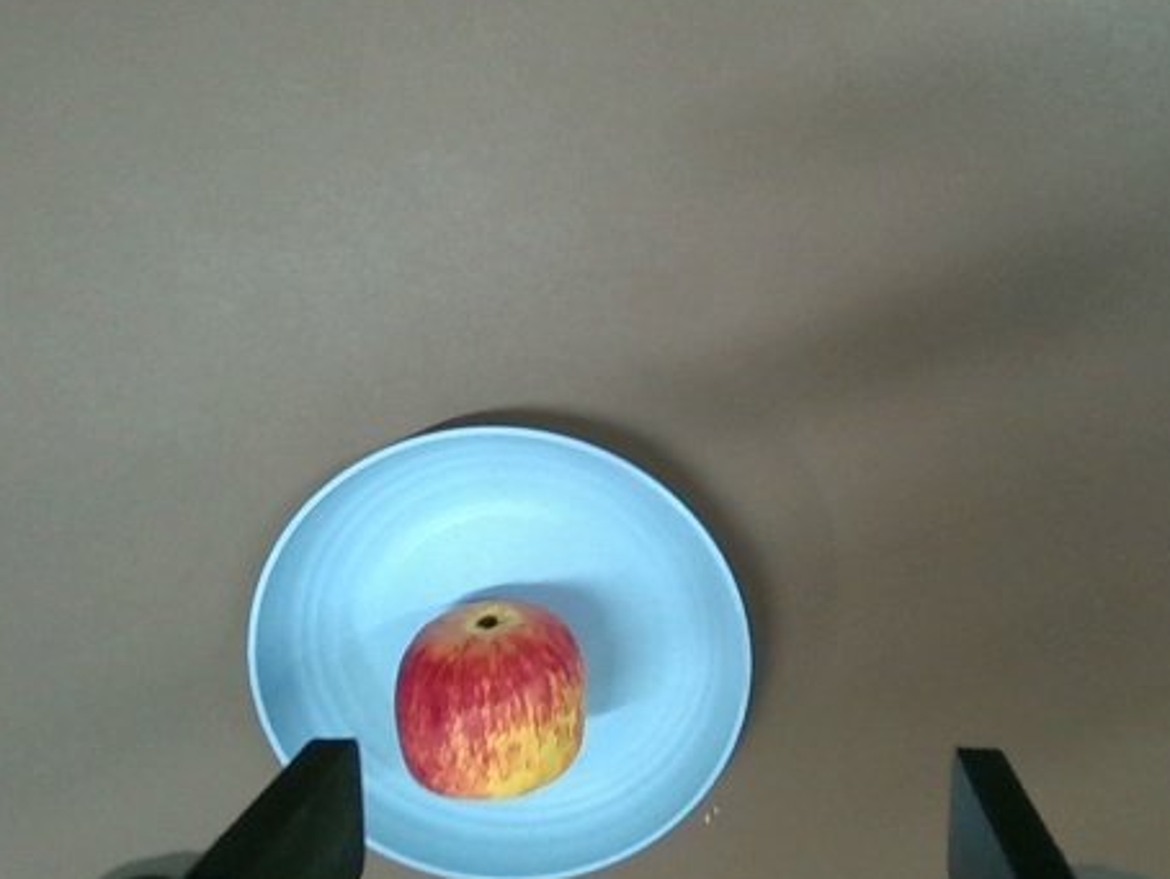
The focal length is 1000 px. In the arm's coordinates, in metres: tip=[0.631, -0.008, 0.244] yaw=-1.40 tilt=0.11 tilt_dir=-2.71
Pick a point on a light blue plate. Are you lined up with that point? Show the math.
Light blue plate: at (635, 545)
Where the gripper would land: (678, 463)
Error right in the picture: about -0.019 m
Error up in the picture: about -0.032 m
Picture right, in the arm's axes = (cos(yaw), sin(yaw)) = (cos(-1.40), sin(-1.40)) = (0.170, -0.985)
Picture up, in the arm's axes = (-sin(yaw), cos(yaw)) = (0.985, 0.170)
Move = error right * picture right + error up * picture up = -0.019 * (0.170, -0.985) + (-0.032) * (0.985, 0.170) = (-0.035, 0.013) m
Goal = tip + move = (0.631, -0.008) + (-0.035, 0.013) = (0.596, 0.005) m
Distance to move = sqrt((-0.035)^2 + 0.013^2) = 0.037 m
Lined up (within 0.02 m)? 0.037 >= 0.02, so no
